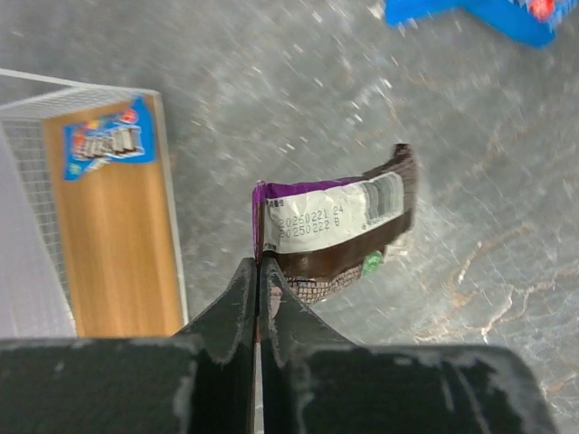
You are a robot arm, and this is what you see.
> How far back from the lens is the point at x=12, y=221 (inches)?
about 20.7 inches
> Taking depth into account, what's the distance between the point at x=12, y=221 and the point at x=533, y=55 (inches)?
about 24.3 inches
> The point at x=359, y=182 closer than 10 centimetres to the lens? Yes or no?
no
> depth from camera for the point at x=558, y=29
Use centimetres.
about 24.0 centimetres
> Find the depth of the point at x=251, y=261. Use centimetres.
about 14.0 centimetres
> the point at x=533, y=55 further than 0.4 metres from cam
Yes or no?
no
